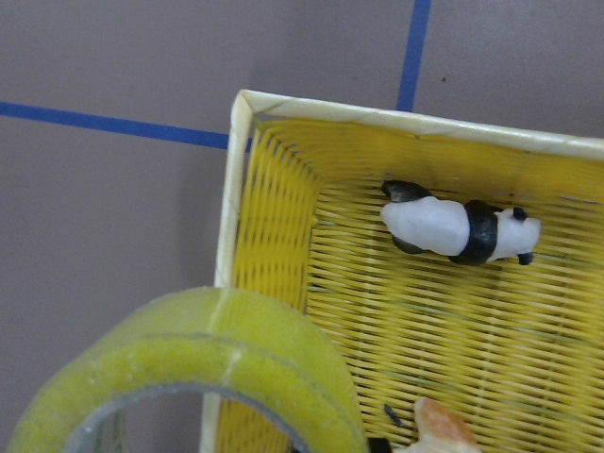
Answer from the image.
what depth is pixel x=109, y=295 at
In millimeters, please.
318mm
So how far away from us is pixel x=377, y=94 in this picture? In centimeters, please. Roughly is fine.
28cm
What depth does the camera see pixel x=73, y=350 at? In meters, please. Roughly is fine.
0.32m
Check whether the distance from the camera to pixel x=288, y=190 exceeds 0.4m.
No
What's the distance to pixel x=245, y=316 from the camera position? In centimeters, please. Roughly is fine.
12cm
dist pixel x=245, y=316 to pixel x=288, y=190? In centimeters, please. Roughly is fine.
14cm
